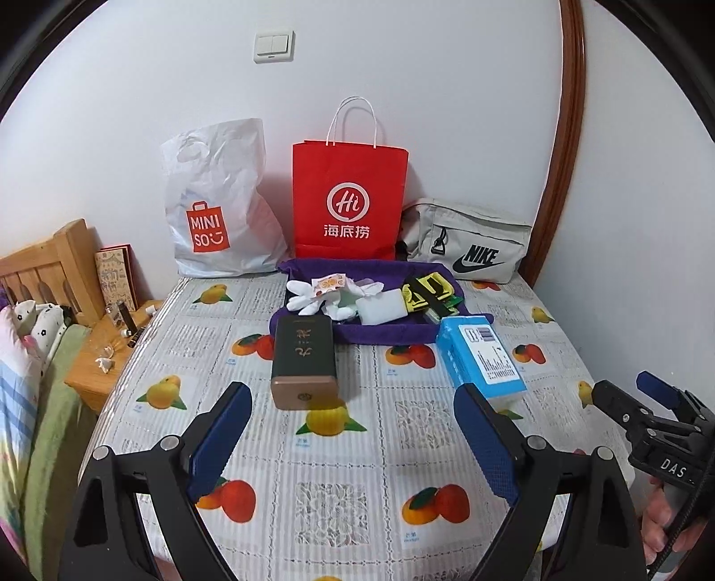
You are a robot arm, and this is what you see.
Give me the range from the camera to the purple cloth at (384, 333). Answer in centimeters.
43.0 centimeters
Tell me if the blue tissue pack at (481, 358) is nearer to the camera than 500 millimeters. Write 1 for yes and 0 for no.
1
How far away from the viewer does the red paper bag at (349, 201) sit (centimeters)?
52.5 centimeters
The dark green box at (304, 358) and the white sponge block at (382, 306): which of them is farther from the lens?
the white sponge block
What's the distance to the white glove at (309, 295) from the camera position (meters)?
0.457 meters
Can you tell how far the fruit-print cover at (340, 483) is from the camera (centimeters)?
26.9 centimeters
